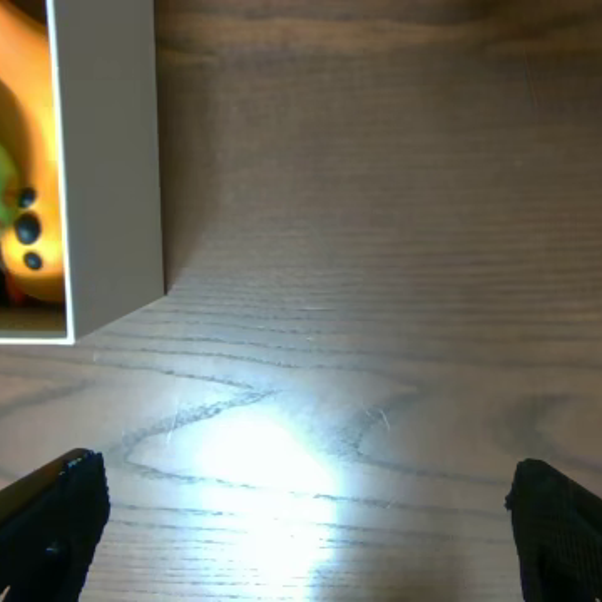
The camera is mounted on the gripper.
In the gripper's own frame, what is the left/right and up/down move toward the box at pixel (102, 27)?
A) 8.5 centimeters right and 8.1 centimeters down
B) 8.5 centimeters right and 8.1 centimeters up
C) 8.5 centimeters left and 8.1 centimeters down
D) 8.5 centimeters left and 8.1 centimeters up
D) 8.5 centimeters left and 8.1 centimeters up
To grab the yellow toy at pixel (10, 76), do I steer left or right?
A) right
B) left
B) left
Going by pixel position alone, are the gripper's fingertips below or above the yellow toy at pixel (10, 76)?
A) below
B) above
A) below
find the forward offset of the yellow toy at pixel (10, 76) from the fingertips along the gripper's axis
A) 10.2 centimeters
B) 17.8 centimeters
B) 17.8 centimeters
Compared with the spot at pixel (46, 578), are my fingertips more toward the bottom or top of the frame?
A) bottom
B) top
B) top
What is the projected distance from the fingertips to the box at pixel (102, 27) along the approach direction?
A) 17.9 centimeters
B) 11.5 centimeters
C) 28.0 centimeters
A) 17.9 centimeters
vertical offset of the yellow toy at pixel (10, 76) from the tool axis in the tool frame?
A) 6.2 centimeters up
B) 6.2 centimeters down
A) 6.2 centimeters up
